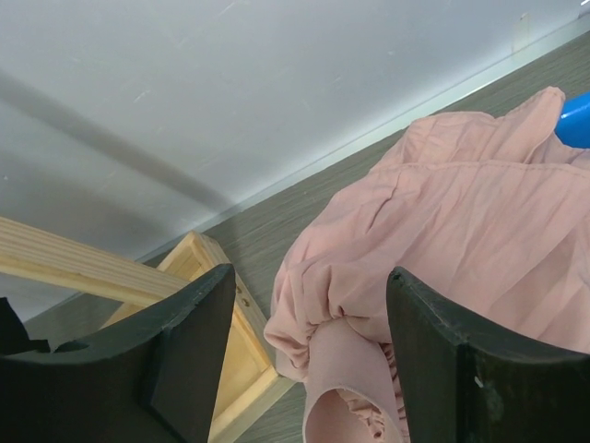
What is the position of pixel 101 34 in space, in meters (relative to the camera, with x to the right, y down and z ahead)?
(-0.165, -0.160, 0.351)

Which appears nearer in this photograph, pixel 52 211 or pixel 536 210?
pixel 536 210

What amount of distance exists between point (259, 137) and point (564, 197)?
0.356m

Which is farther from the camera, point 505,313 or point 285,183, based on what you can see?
point 285,183

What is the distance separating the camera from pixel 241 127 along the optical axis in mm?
476

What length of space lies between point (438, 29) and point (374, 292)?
1.166ft

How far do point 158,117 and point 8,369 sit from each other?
43.1 centimetres

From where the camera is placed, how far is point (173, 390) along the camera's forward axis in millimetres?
88

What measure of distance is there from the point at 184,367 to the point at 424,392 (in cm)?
5.9

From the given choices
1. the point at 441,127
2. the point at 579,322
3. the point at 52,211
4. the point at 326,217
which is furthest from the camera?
the point at 52,211

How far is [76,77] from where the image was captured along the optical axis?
38.0 cm

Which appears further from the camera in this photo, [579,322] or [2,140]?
[2,140]

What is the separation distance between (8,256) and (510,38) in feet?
1.730

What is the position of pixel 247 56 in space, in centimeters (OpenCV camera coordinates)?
(-4.6, -16.2, 39.7)

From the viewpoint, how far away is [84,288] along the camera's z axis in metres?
0.338

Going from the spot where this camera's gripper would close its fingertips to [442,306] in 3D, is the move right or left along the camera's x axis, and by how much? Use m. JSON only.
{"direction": "right", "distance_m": 0.033}

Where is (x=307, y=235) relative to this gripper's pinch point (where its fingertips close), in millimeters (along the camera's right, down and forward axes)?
(4, -10, 115)

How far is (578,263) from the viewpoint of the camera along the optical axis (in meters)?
0.219

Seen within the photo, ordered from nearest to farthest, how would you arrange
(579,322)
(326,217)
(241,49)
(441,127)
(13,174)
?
(579,322), (326,217), (441,127), (241,49), (13,174)

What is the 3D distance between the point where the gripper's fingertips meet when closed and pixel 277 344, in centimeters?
7.1

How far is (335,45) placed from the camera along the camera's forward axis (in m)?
0.405

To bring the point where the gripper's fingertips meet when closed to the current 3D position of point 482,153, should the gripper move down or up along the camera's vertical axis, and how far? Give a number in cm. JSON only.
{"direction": "up", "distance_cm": 6.9}

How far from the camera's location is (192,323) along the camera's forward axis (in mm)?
101

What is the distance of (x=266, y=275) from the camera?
0.525 metres

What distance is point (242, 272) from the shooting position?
0.546m

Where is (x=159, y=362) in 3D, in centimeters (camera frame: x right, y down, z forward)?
(-2.7, 2.8, 8.0)

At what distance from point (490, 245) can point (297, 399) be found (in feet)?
1.057
